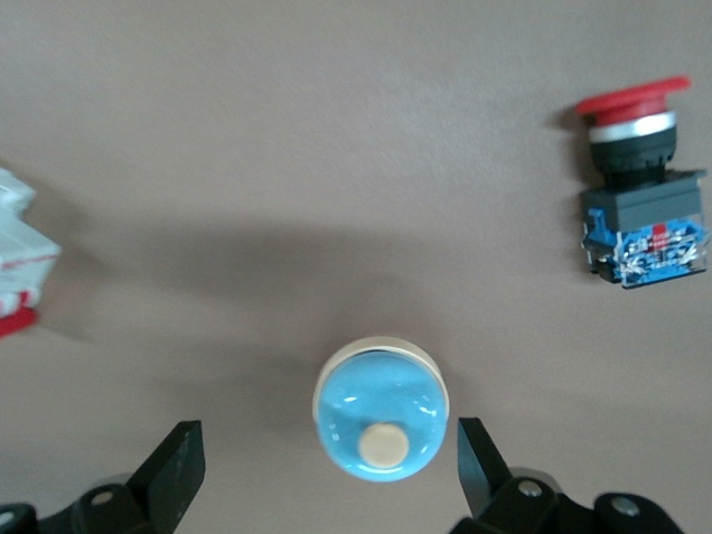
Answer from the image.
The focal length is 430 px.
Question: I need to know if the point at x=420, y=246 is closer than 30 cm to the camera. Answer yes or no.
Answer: Yes

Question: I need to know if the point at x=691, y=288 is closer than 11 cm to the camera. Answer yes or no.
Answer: No

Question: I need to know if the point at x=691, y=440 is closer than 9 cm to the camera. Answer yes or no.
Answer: No

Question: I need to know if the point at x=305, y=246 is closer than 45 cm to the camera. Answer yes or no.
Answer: Yes

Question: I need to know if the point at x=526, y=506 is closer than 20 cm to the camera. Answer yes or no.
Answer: Yes

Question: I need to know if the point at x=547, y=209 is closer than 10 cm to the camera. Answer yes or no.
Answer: No

